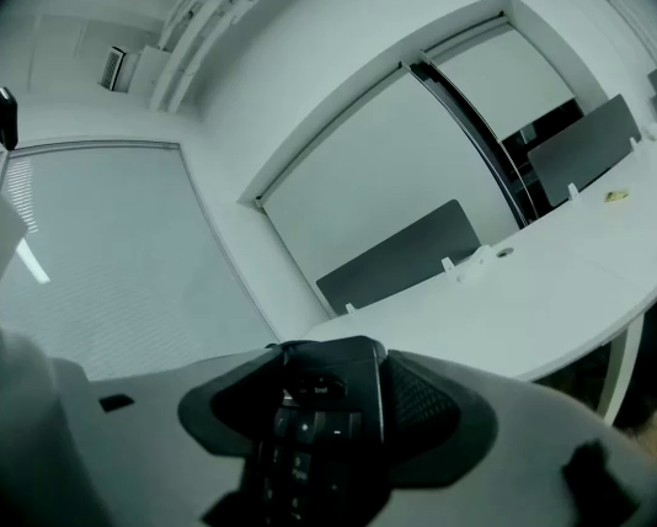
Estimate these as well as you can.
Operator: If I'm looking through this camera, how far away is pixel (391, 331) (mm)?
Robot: 577 mm from the camera.
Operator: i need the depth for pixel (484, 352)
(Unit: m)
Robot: Maybe 0.283 m.
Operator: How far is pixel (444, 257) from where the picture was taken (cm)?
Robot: About 71.8 cm from the camera.
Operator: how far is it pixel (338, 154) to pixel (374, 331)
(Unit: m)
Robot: Around 0.924 m, point to point.
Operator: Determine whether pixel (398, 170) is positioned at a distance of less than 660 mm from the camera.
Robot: No
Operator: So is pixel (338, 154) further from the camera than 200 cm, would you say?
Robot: No
